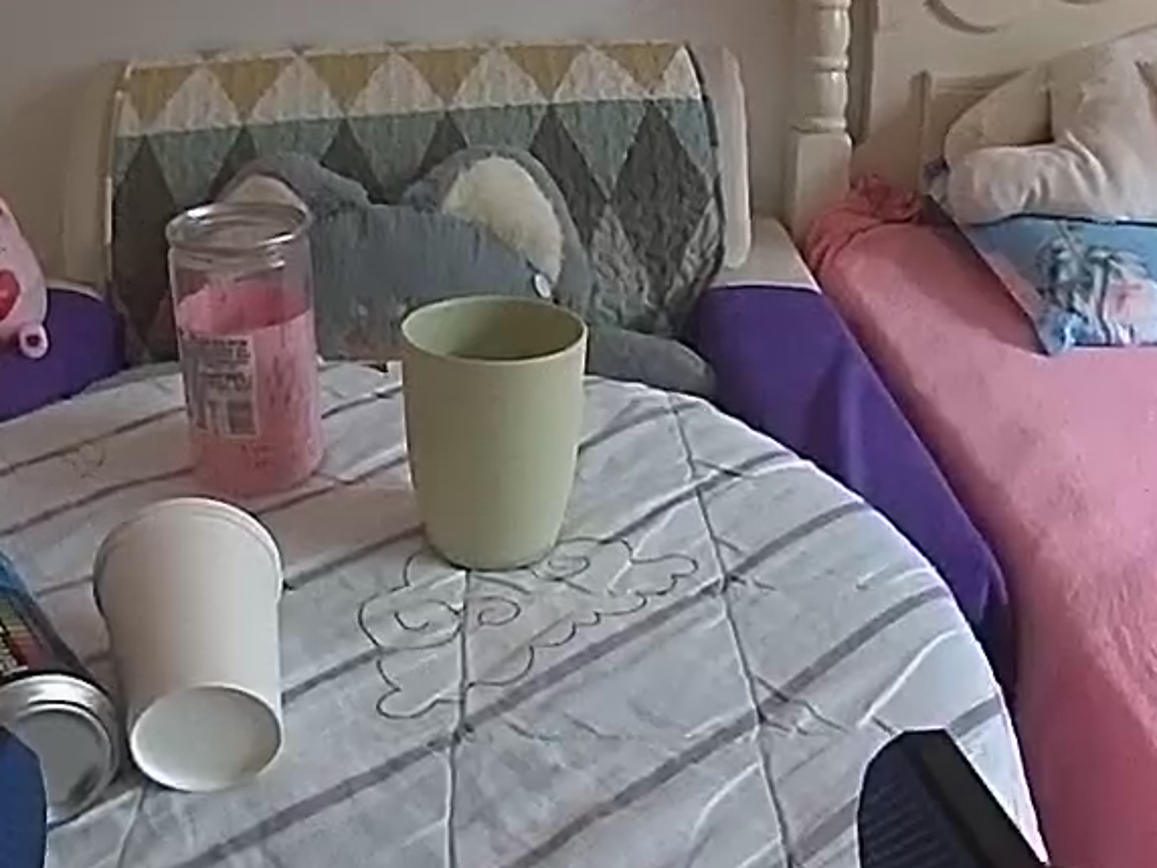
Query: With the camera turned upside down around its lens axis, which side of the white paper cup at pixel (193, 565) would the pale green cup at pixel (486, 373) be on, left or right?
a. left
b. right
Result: a
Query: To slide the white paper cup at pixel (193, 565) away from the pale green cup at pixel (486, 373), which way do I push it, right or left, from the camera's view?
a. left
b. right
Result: a
